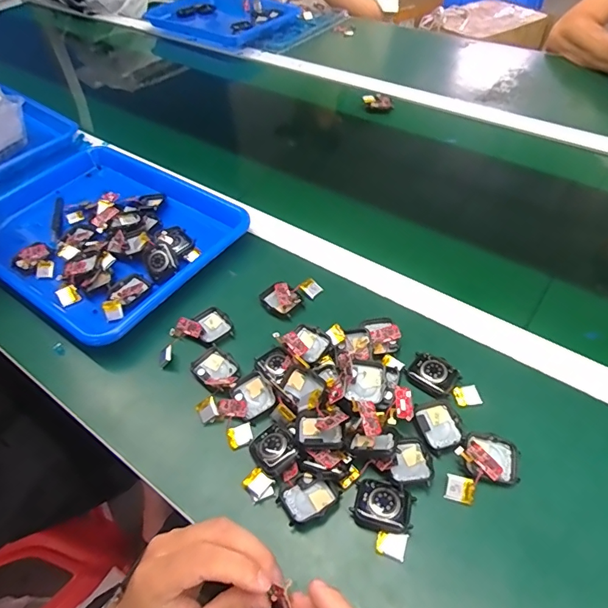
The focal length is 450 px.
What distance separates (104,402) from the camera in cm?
44.9

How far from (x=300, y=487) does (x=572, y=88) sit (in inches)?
34.36

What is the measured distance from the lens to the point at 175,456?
16.03 inches

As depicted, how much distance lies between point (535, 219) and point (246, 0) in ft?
2.79

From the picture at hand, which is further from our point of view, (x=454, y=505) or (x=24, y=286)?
(x=24, y=286)

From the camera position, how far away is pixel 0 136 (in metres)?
0.69

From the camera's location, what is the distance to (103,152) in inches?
27.18

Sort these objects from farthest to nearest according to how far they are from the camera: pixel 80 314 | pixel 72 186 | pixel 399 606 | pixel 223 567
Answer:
pixel 72 186, pixel 80 314, pixel 399 606, pixel 223 567

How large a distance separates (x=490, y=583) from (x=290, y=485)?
0.16 meters

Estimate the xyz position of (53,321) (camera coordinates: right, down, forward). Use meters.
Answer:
(-0.265, 0.019, 0.483)

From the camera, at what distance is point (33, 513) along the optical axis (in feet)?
2.05

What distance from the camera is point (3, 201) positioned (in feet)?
2.02

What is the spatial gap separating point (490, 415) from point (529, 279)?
0.616ft

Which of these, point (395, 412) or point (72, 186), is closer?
point (395, 412)

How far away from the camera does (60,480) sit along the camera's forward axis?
629mm

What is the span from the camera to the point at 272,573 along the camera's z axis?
0.941ft

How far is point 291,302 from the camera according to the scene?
1.646 ft

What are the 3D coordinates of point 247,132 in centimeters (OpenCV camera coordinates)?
(-17.6, -53.4, 141.7)

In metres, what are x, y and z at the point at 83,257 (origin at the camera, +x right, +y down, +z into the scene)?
(-0.263, -0.056, 0.542)

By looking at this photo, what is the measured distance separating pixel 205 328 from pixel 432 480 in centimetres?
27.0

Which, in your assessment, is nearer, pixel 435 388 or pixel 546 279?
pixel 435 388

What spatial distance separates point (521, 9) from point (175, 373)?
2516mm

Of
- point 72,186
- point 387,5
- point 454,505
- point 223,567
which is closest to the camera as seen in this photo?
point 223,567
